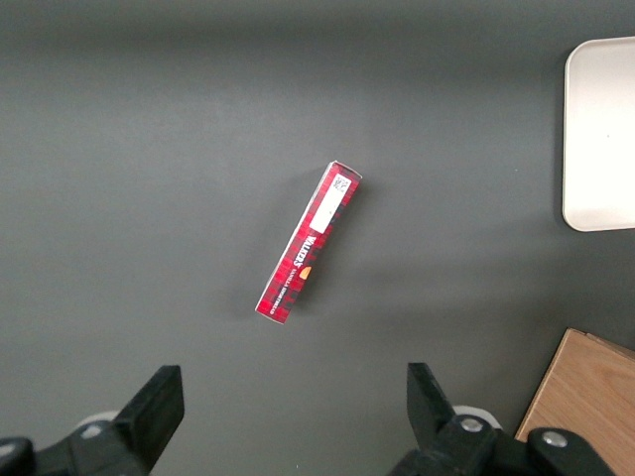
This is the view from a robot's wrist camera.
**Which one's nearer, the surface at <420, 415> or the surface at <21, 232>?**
surface at <420, 415>

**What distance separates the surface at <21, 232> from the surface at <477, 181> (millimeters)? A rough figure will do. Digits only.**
666

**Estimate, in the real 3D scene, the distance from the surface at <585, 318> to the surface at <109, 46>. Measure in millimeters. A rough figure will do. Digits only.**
796

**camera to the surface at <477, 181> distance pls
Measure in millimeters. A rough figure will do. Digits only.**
553

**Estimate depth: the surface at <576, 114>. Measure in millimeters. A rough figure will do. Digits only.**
541

